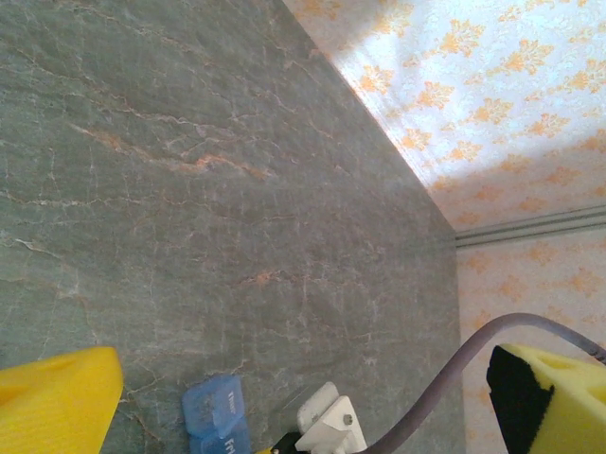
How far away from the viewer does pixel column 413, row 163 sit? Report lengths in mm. 697 millimeters
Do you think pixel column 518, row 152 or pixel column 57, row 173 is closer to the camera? Pixel column 57, row 173
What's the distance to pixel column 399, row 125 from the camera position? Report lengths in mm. 622 millimeters
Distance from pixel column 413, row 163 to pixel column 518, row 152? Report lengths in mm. 174 millimeters
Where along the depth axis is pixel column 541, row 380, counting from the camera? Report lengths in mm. 75 millimeters
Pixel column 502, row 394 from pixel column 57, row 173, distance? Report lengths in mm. 243 millimeters
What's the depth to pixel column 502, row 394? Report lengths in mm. 88 millimeters
